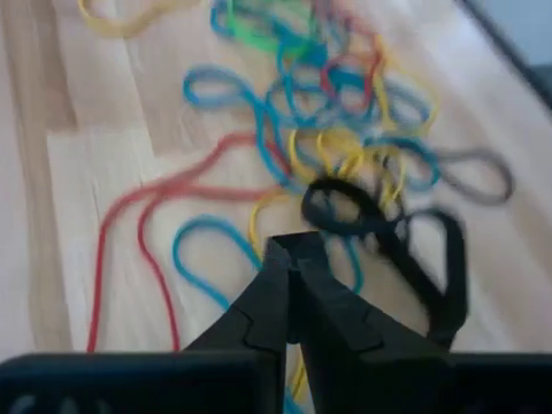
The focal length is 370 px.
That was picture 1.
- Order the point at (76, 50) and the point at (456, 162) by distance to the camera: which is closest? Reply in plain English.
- The point at (76, 50) is the nearer one.
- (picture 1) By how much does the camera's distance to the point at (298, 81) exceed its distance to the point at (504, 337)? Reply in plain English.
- The point at (298, 81) is farther by 0.044 m.
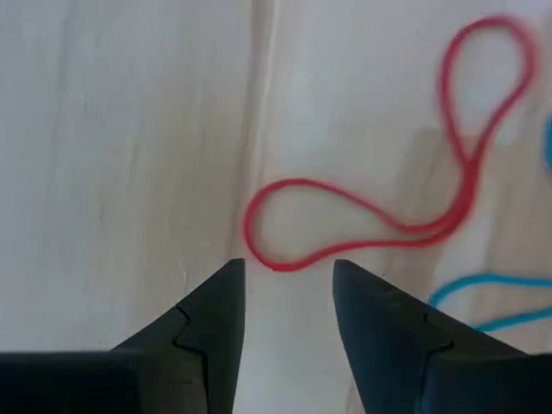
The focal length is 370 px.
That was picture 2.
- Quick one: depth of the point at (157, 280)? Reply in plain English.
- Roughly 0.126 m.
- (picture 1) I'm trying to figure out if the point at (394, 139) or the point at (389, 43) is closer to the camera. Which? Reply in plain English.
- Closer: the point at (394, 139)
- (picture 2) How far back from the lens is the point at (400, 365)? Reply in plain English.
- Roughly 0.069 m from the viewpoint.
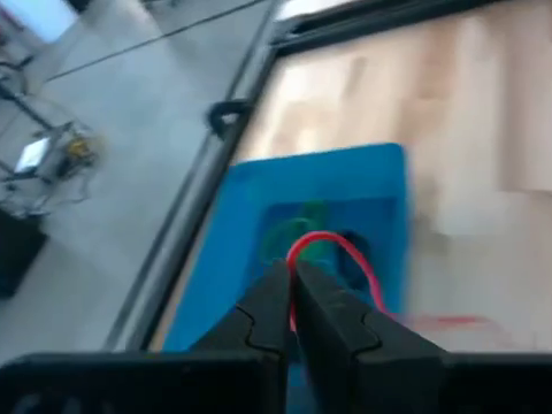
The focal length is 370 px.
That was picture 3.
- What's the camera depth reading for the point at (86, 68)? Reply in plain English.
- Around 3.980 m.
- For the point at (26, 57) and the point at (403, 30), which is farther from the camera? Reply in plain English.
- the point at (26, 57)
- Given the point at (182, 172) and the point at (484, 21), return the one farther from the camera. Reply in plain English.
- Probably the point at (182, 172).
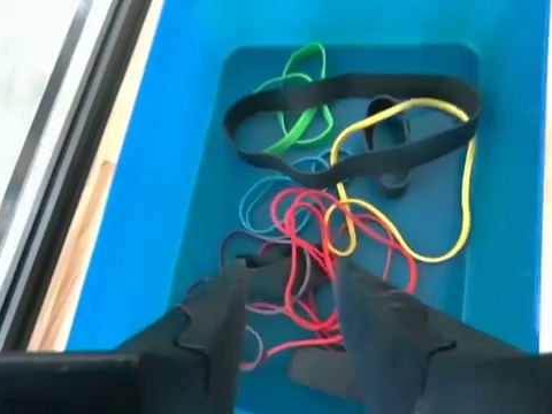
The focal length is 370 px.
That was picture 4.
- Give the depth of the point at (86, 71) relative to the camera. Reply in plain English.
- 0.279 m, roughly.
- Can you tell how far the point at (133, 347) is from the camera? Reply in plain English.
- Around 0.056 m.
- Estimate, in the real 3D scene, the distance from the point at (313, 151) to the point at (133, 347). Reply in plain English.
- It comes to 0.185 m.
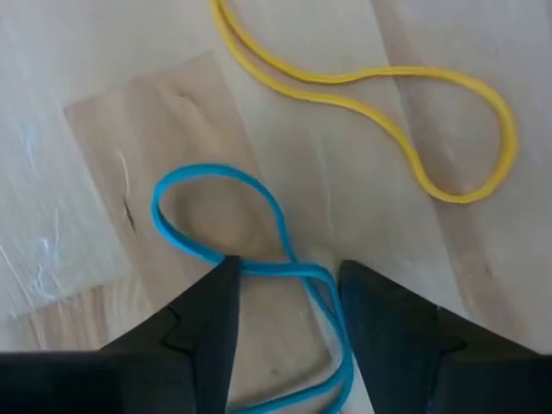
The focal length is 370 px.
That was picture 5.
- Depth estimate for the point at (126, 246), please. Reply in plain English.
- 0.093 m from the camera.
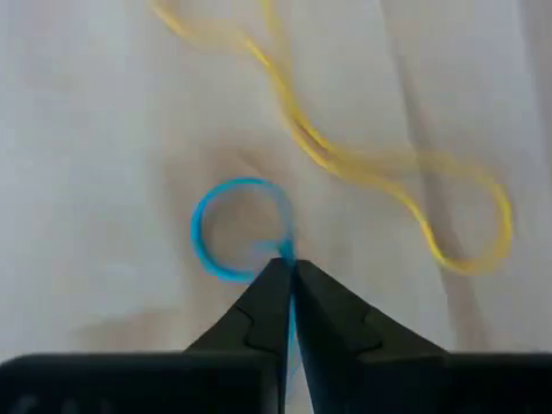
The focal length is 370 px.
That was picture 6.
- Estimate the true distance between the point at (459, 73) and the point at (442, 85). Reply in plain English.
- Estimated: 0.008 m.
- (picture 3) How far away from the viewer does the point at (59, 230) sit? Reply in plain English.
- Estimated at 2.428 m.
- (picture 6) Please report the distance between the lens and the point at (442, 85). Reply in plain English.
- The camera is 0.130 m from the point at (442, 85).
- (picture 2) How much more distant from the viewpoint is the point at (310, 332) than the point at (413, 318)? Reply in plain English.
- Estimated 0.070 m.
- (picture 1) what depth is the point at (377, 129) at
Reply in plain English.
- 0.216 m, roughly.
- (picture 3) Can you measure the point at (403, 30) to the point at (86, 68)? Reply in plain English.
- It comes to 4.326 m.
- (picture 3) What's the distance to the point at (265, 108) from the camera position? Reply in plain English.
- That's 0.564 m.
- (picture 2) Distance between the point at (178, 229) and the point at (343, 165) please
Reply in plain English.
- About 0.061 m, straight-line.
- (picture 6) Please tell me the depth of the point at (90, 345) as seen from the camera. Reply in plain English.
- I'd say 0.123 m.
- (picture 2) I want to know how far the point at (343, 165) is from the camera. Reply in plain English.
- It's 0.132 m away.
